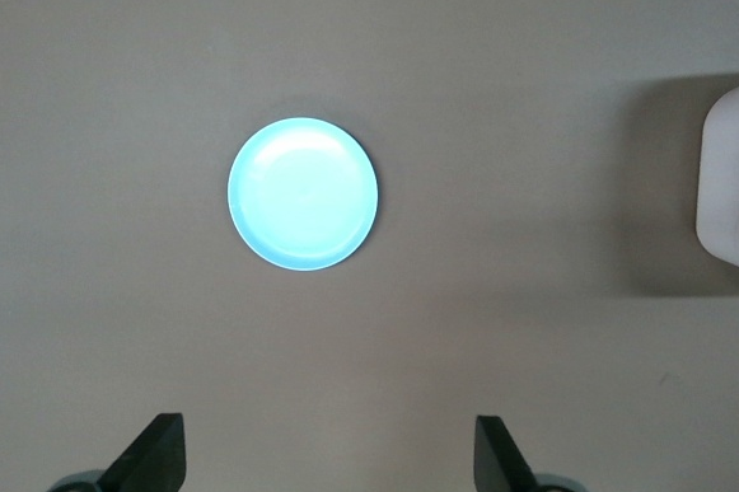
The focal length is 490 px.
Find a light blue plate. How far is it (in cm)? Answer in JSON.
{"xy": [303, 195], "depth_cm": 61.5}
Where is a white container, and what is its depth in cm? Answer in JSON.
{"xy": [725, 163], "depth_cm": 50.2}
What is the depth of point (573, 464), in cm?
65.1
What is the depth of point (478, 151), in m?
0.590
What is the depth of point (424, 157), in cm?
59.8
